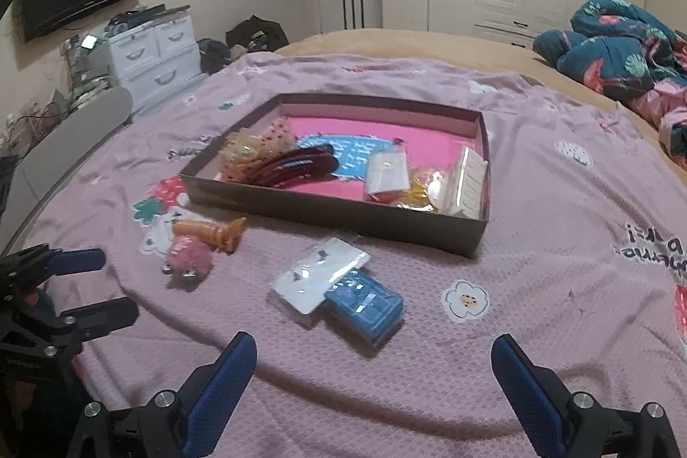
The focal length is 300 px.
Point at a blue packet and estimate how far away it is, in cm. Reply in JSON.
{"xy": [372, 309], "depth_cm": 17.2}
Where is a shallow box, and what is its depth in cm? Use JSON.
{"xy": [431, 132], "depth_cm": 37.0}
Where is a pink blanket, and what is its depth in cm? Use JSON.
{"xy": [399, 453], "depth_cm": 13.1}
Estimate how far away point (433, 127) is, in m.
0.375
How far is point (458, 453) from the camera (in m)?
0.129
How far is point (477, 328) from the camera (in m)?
0.182
